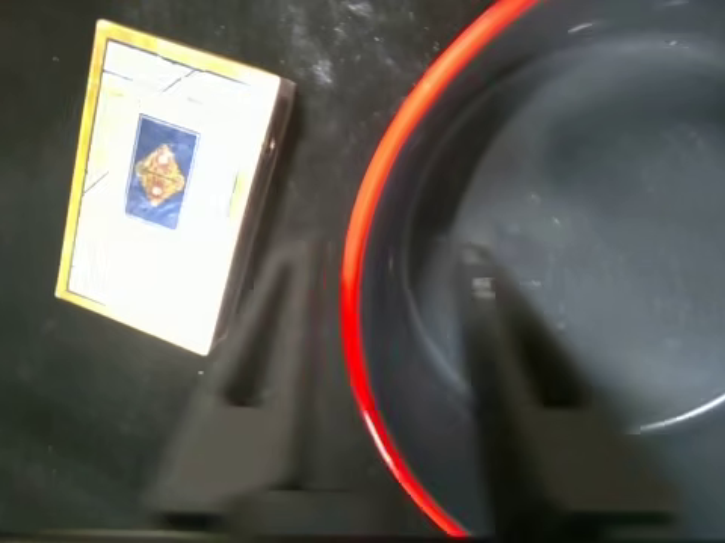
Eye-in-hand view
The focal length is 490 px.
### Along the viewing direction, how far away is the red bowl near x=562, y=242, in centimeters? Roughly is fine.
16 cm

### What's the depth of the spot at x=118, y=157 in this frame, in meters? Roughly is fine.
0.16 m

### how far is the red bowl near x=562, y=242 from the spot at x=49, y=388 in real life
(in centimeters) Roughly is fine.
21 cm

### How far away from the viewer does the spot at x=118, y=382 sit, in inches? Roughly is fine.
8 in

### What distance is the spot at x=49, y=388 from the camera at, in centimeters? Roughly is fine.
20 cm

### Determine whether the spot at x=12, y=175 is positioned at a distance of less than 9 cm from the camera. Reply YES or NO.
NO

